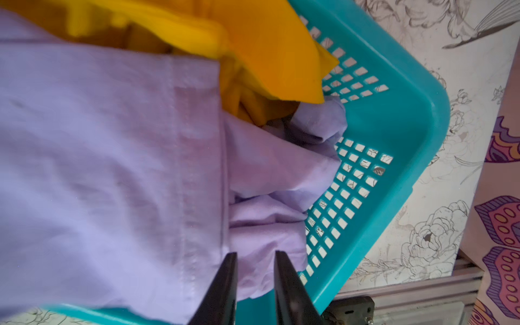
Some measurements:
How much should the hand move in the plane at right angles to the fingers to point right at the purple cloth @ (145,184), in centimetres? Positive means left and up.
(5.8, 3.5)
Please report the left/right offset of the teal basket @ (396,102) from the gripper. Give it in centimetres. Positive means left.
-10.5
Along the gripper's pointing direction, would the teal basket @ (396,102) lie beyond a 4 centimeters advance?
yes
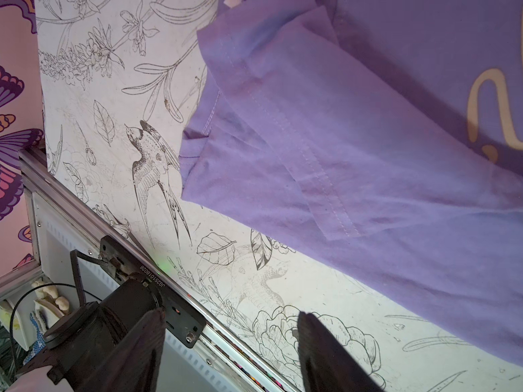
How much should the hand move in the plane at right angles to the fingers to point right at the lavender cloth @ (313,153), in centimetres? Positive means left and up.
(-6.3, 3.8)
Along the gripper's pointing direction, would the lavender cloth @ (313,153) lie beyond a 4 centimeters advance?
yes
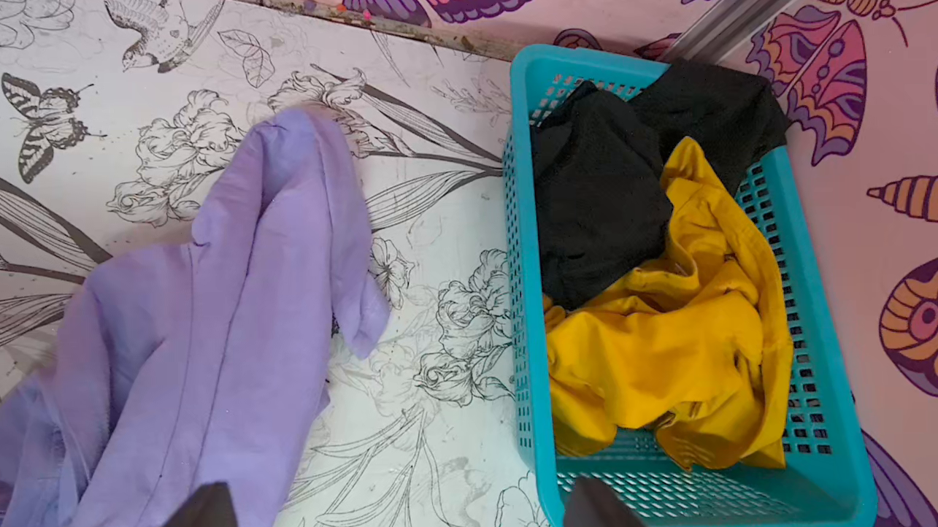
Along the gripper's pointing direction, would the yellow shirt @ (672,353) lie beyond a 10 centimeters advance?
yes
